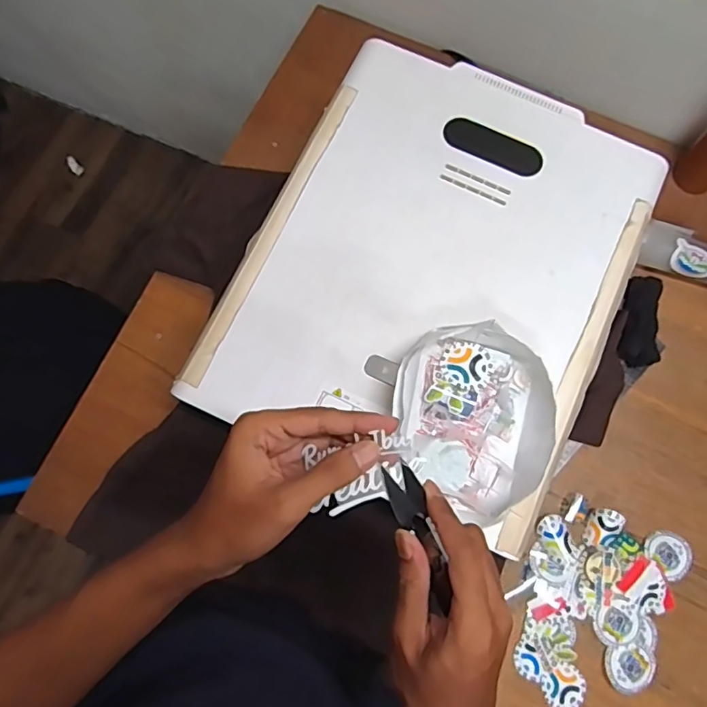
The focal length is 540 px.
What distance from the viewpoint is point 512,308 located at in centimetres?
59.2

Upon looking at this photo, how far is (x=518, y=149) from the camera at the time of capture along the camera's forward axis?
2.126 ft

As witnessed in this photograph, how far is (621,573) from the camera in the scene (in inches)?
26.78

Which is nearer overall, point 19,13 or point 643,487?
point 643,487

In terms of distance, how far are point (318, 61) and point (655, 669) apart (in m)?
0.97

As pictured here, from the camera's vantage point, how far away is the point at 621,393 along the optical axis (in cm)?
74.2

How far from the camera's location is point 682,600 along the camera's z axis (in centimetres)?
68.6

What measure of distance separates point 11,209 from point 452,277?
1.58m

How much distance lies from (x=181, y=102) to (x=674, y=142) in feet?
4.66

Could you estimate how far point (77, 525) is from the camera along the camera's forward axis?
67.6cm

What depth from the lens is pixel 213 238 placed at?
76.5cm

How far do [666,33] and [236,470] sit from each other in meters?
0.89

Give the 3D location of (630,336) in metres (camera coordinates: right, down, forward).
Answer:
(0.381, -0.024, 0.743)

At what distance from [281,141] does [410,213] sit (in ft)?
1.07

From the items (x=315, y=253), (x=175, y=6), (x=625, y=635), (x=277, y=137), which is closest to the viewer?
(x=315, y=253)

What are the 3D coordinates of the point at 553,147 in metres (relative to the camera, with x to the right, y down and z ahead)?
(0.238, -0.246, 0.646)

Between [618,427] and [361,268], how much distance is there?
418 mm

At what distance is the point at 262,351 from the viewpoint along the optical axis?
58.4cm

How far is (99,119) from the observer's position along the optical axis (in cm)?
172.0

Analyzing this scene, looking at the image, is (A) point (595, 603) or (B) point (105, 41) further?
(B) point (105, 41)

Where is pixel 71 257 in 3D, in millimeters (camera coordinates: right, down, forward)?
(-838, -285, 1603)

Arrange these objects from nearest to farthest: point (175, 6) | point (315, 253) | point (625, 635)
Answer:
point (315, 253) → point (625, 635) → point (175, 6)
